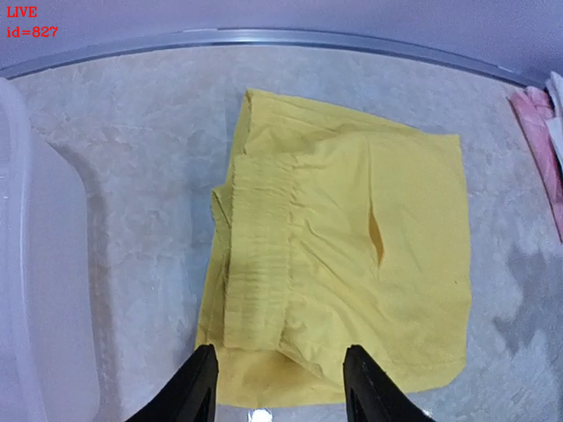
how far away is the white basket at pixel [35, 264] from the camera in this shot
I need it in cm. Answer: Approximately 15 cm
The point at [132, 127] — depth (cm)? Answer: Approximately 29 cm
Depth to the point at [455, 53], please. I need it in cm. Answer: Approximately 38 cm
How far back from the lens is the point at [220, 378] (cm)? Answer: Approximately 24 cm
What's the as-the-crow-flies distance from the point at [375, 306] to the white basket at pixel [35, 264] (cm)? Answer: Approximately 26 cm
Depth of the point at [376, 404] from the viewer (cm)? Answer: Approximately 6 cm
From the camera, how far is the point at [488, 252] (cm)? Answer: Approximately 32 cm
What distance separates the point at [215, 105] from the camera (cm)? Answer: Approximately 30 cm
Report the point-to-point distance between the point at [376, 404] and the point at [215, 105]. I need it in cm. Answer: Approximately 30 cm
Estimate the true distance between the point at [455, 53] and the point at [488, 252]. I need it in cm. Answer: Approximately 31 cm
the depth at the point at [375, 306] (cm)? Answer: Approximately 24 cm
